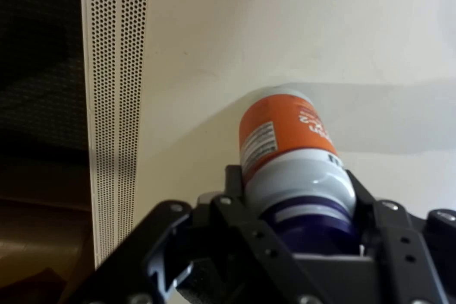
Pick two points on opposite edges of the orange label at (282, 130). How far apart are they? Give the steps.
Physical size ≈ 4.6 cm
Edge pixels: (239, 144), (319, 119)
Apparent size = √((319 - 239)² + (144 - 119)²) = 84 px
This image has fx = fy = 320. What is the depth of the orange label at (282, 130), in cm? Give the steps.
Depth = focal length × physical size / apparent size = 320 × 4.6 / 84 = 17.5 cm
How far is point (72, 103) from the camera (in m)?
1.11
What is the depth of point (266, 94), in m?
0.20
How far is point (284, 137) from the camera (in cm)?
15.3
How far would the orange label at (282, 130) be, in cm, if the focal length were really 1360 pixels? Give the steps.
Depth = focal length × physical size / apparent size = 1360 × 4.6 / 84 = 74.5 cm
